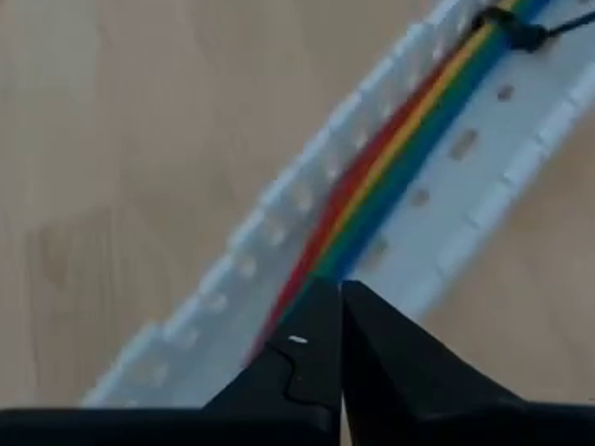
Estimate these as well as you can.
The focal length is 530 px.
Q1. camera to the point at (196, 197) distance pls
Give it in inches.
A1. ~7.9in

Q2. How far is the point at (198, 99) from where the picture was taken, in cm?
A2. ~21.4cm

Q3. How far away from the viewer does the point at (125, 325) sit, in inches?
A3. ~7.5in

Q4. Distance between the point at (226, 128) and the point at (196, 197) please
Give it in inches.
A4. ~1.2in

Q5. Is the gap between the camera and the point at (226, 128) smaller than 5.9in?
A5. No

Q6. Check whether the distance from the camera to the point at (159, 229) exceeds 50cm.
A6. No

